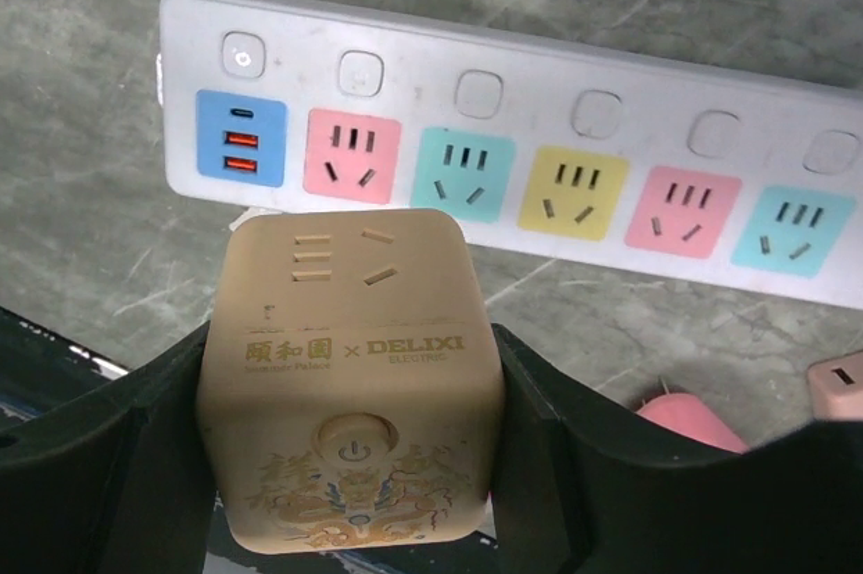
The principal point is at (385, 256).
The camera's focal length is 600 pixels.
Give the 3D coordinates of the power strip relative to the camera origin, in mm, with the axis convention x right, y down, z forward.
81, -35, 217
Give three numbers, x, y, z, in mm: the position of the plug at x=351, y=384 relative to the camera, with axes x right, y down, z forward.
-6, 22, 103
